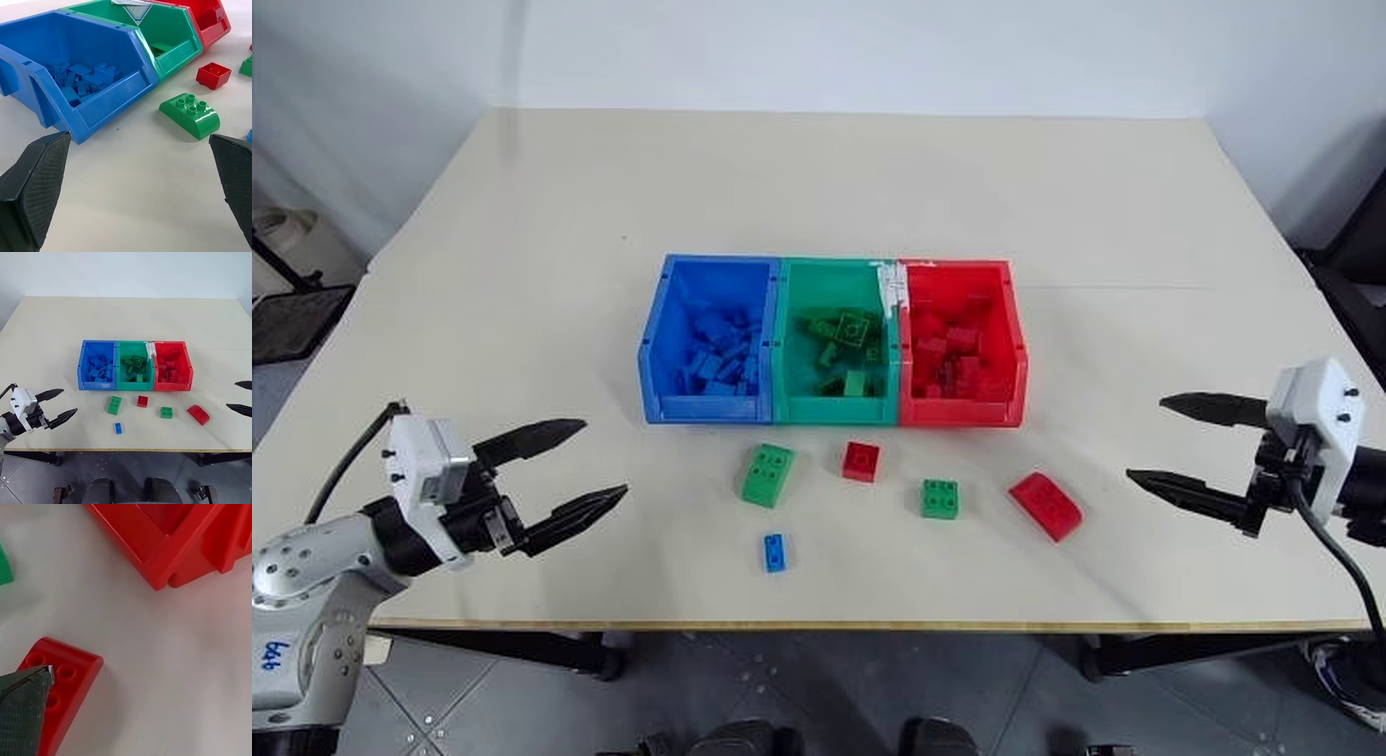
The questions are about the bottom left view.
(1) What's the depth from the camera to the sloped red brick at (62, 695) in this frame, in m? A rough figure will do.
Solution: 0.18 m
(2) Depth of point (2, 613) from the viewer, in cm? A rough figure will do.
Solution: 24 cm
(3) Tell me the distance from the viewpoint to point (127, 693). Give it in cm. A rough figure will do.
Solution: 20 cm
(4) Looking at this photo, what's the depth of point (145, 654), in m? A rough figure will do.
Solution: 0.22 m
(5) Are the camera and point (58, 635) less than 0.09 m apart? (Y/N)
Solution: N
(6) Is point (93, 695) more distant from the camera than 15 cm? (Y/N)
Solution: Y
